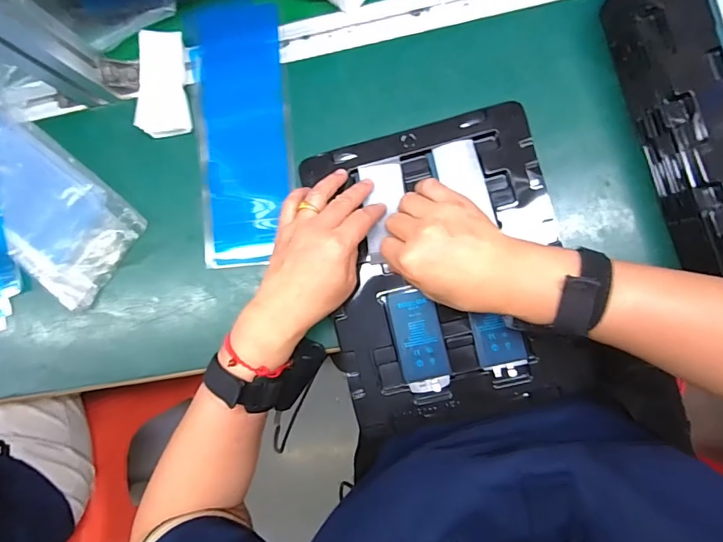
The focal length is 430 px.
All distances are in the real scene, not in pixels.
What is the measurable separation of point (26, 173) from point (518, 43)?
0.53 m

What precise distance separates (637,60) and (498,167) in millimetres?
144

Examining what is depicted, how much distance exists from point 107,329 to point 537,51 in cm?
52.0

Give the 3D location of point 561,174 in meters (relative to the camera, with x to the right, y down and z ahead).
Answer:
(0.188, -0.091, 0.405)

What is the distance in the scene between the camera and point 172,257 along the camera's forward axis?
0.45 meters

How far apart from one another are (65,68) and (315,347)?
0.35 meters

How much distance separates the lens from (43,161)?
0.46 metres

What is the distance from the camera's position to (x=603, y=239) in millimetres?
401

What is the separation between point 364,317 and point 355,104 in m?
0.21

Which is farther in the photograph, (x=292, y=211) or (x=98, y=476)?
(x=98, y=476)

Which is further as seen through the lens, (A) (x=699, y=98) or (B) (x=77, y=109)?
(B) (x=77, y=109)

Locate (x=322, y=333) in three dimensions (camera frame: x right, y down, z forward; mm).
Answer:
(-38, 62, 424)

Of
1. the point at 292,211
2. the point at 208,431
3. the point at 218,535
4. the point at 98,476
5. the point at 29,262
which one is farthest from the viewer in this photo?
the point at 98,476

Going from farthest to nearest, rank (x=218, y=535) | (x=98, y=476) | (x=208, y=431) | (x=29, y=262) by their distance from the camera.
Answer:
(x=98, y=476), (x=29, y=262), (x=208, y=431), (x=218, y=535)

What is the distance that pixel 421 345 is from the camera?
1.328 ft

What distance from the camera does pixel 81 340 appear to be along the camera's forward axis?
1.502 ft

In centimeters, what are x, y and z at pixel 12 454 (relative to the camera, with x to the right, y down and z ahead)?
(-46.3, 24.4, 57.5)

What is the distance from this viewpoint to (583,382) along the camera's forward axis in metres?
0.40

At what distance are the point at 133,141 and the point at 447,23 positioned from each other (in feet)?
1.15

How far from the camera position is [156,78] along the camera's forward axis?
1.430ft

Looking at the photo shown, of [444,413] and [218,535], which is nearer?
[218,535]

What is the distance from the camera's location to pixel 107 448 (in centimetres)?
74.3

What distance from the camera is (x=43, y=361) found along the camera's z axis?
17.87 inches
